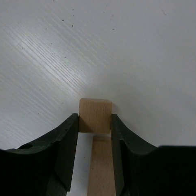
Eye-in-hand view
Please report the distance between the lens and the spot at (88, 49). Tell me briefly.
Approximately 17.3 cm.

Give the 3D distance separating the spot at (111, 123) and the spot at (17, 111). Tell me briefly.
Close to 10.9 cm.

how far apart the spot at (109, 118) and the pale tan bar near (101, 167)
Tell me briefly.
Straight line: 5.7 cm.

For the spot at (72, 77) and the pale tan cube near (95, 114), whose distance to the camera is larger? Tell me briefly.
The more distant is the spot at (72, 77).

